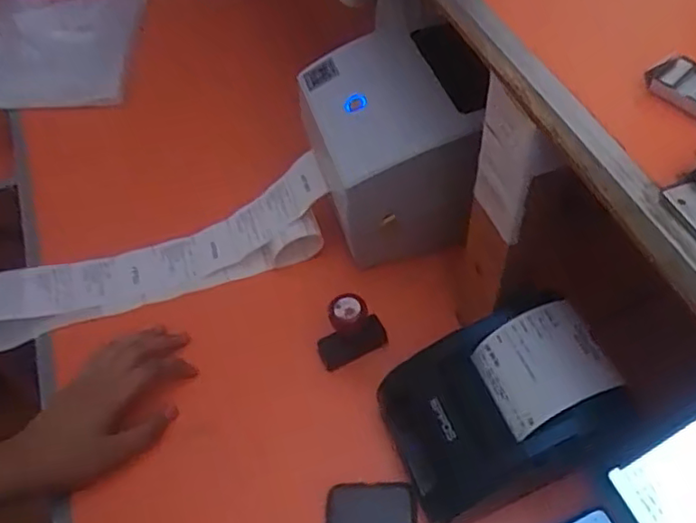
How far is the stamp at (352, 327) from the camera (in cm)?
57.2
